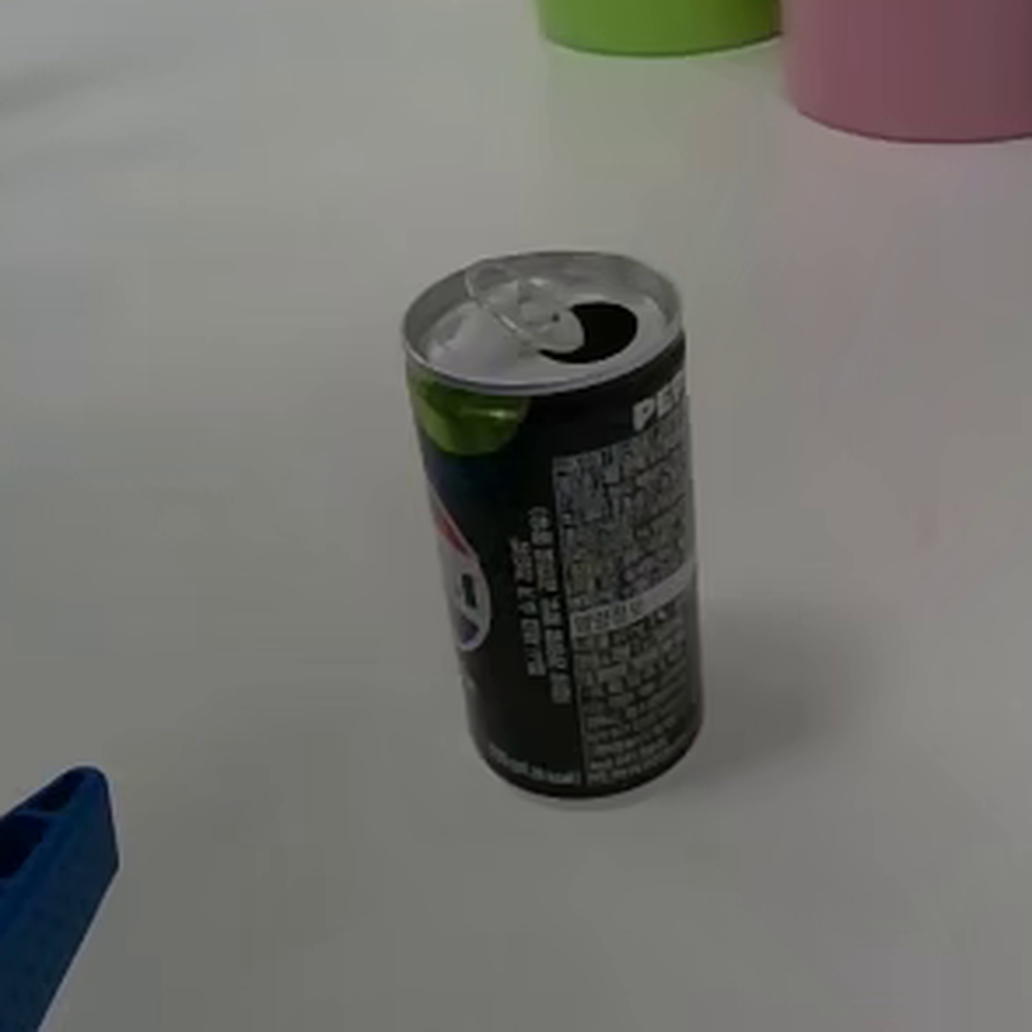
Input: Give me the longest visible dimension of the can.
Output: approximately 113 millimeters
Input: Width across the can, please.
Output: approximately 51 millimeters
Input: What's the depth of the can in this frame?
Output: approximately 249 millimeters
